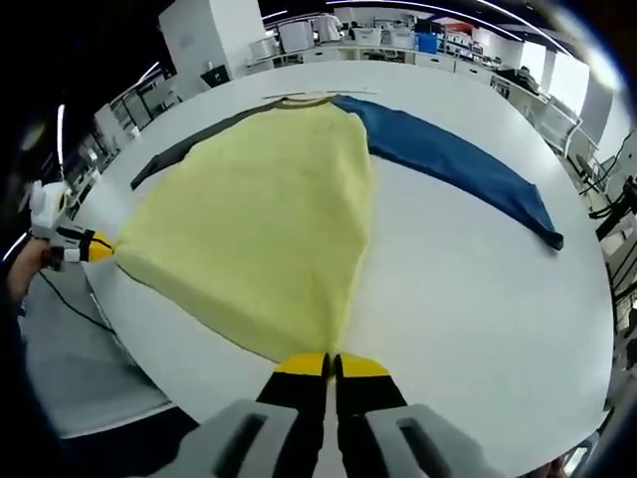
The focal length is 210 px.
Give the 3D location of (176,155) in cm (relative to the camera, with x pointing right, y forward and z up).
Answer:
(-31.8, 31.6, 20.7)

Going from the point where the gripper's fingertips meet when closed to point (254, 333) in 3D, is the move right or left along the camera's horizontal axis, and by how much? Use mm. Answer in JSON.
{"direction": "left", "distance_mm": 61}

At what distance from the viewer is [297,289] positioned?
137 mm

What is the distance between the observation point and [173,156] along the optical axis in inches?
12.54

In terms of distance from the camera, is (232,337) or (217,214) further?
(217,214)

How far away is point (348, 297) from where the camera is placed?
130 mm

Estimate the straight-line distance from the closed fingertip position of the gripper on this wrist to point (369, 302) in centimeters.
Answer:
2.9

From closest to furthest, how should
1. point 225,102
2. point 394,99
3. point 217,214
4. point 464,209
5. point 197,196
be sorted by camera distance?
point 464,209 < point 217,214 < point 197,196 < point 394,99 < point 225,102

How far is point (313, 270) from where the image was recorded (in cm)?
14.1

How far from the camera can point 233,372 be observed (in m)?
0.119

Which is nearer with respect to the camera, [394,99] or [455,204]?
[455,204]

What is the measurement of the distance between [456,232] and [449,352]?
96 millimetres

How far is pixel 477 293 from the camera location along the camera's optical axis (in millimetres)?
124

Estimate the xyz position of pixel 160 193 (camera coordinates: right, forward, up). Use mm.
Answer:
(-250, 228, 91)

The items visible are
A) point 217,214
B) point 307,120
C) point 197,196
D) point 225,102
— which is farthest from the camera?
point 225,102

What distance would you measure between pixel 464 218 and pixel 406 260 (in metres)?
0.075

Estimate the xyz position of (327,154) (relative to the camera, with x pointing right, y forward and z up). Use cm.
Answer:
(-0.1, 20.4, 10.6)

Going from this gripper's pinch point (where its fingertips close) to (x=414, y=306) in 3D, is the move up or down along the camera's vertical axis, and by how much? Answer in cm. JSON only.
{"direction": "up", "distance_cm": 2.1}

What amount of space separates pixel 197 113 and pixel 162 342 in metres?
0.752

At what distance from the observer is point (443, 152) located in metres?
0.206

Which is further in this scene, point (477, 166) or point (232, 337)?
point (477, 166)

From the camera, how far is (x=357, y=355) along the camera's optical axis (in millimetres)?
118

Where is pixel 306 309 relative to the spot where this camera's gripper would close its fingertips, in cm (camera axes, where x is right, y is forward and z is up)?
(-2.6, 0.1, 2.1)

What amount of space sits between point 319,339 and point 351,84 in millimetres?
539

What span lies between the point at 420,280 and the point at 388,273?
24 millimetres

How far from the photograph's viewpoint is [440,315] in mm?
122

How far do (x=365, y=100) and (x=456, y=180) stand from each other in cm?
25.9
